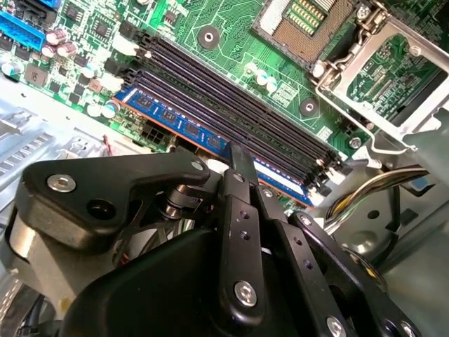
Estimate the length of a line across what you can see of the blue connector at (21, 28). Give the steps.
Real size ≈ 1.1 cm
Edges: (15, 40), (25, 22)
Size in the image = sqrt((25 - 15)^2 + (40 - 22)^2) = 21 px
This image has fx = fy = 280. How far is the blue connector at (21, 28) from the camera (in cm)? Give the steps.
Distance = focal length * real size / size in the image = 280 * 1.1 / 21 = 14.7 cm
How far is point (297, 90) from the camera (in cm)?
17.1
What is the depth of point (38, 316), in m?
0.15
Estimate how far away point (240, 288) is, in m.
0.06
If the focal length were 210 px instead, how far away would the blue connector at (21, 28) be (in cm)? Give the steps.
Distance = focal length * real size / size in the image = 210 * 1.1 / 21 = 11.0 cm
